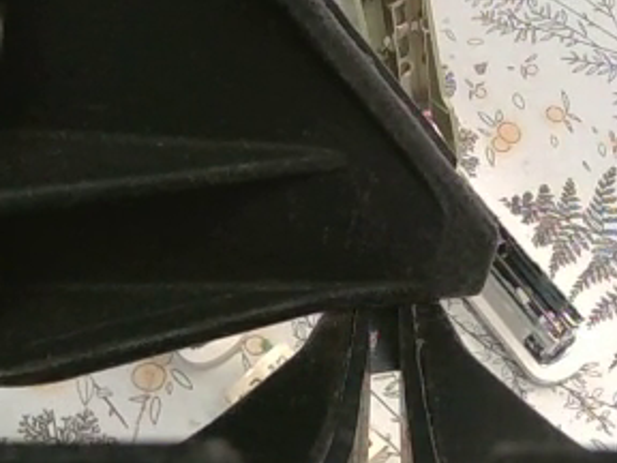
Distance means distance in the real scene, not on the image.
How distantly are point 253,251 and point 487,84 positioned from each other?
289mm

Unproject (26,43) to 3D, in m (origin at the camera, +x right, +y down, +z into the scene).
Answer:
(-0.030, -0.020, 0.094)

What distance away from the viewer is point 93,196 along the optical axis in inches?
3.76

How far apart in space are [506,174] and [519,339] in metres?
0.08

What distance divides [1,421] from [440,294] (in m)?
0.25

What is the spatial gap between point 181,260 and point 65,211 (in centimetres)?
1.6

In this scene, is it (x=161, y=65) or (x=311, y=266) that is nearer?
(x=161, y=65)

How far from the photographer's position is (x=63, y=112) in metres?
0.10

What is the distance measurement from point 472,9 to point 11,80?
1.113ft

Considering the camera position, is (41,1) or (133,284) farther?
(133,284)

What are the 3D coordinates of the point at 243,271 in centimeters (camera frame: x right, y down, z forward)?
(-0.9, 0.5, 11.8)

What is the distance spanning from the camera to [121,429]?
0.33 meters

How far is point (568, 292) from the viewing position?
33.6 centimetres

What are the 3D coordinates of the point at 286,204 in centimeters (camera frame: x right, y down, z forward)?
(-0.3, -0.4, 11.4)

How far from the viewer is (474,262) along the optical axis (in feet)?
0.42

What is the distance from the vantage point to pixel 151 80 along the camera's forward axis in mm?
100

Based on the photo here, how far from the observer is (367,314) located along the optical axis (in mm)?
130

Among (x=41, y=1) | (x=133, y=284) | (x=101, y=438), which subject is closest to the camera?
(x=41, y=1)

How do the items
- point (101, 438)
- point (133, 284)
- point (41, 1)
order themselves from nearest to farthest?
point (41, 1), point (133, 284), point (101, 438)

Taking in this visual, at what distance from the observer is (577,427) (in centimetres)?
31.3

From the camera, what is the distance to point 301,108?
107mm

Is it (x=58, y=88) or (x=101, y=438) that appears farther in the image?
(x=101, y=438)

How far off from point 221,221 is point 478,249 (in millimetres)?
41
